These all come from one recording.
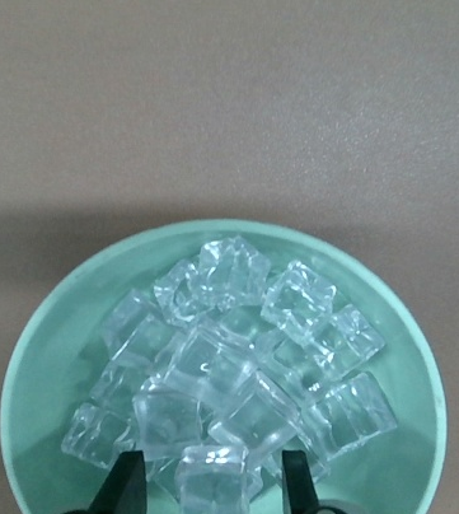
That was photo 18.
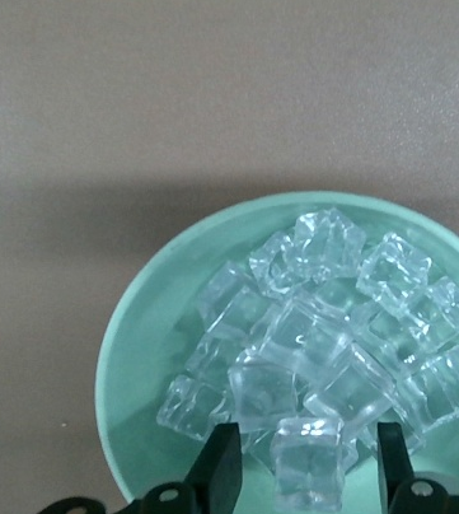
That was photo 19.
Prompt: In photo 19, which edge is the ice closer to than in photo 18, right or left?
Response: right

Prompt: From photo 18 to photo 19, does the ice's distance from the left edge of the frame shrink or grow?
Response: grow

